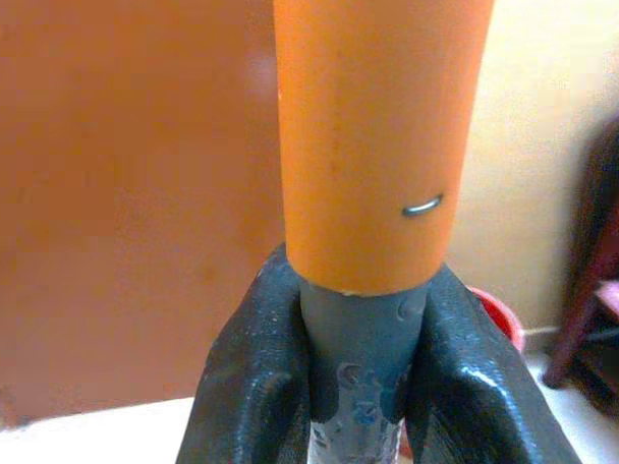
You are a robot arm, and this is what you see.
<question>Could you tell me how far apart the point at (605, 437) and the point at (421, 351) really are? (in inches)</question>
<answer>42</answer>
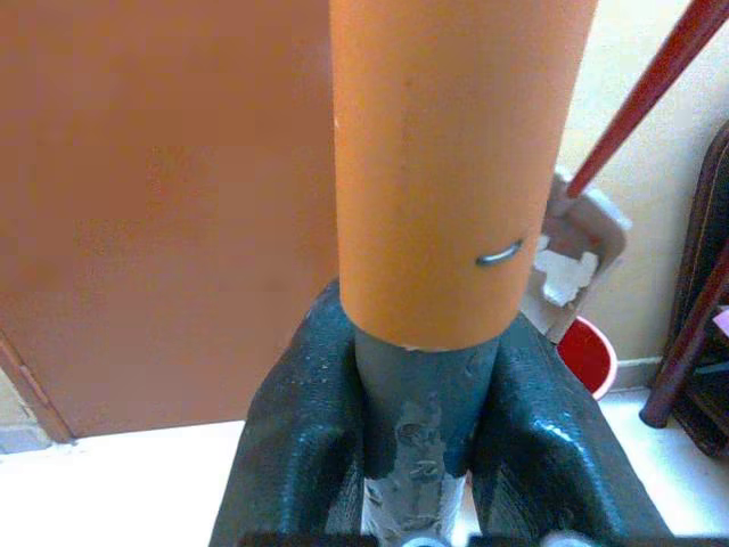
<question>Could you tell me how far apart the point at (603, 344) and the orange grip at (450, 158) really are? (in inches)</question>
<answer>34</answer>
